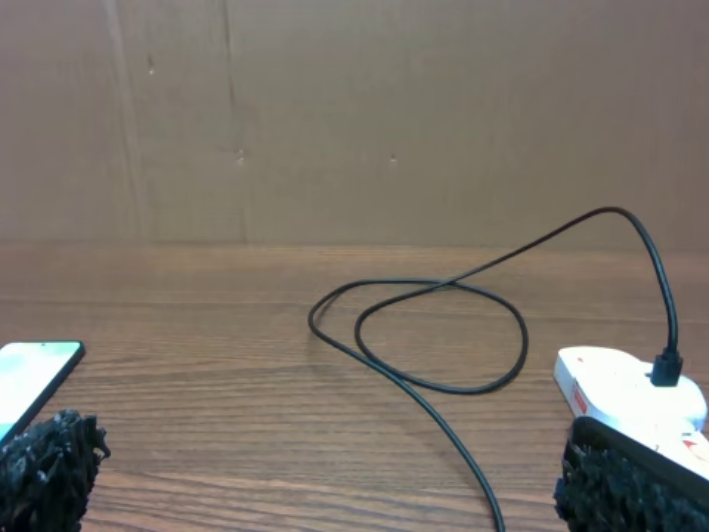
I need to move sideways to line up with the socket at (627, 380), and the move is 18.8cm to the right.
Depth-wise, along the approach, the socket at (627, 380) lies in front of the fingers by 17.8cm.
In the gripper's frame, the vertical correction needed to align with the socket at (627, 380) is 12.5cm down.
